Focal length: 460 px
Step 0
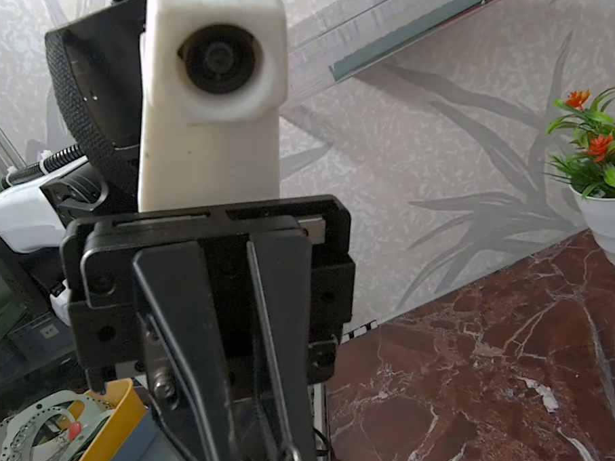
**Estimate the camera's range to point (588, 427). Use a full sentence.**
Relative to the camera, point (588, 427) sits at a depth of 41.4 centimeters.

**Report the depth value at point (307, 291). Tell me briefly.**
The z-distance from the camera to point (307, 291) is 14.0 centimeters.

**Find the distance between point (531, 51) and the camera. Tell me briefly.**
Along the camera's viewing axis, point (531, 51) is 63.7 centimeters out.

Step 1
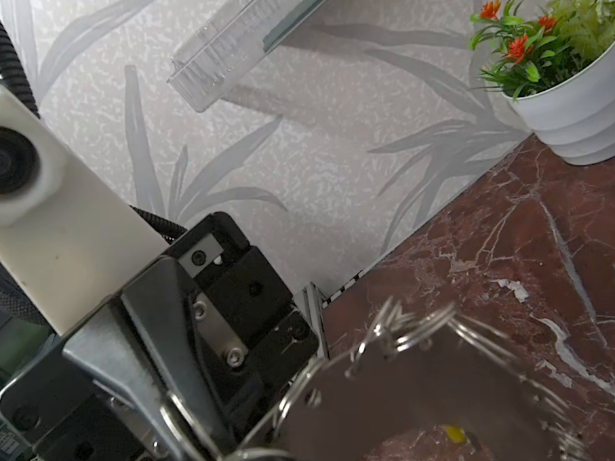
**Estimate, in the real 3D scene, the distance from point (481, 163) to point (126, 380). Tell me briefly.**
Point (481, 163) and point (126, 380) are 73.5 centimeters apart.

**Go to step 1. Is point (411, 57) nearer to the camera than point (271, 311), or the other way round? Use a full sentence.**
In the depth comparison of point (271, 311) and point (411, 57), the closer one is point (271, 311).

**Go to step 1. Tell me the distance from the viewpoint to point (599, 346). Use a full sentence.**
Relative to the camera, point (599, 346) sits at a depth of 38.9 centimeters.

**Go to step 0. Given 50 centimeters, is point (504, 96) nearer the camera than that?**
No.

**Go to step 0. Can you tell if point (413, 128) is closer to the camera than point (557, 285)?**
No.

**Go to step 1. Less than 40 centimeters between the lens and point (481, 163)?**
No.

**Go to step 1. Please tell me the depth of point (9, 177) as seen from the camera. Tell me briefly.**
The camera depth at point (9, 177) is 14.5 centimeters.

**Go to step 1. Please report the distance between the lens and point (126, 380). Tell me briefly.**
Point (126, 380) appears at a camera distance of 12.5 centimeters.

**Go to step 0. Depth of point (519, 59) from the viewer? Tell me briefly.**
The camera is separated from point (519, 59) by 64.1 centimeters.

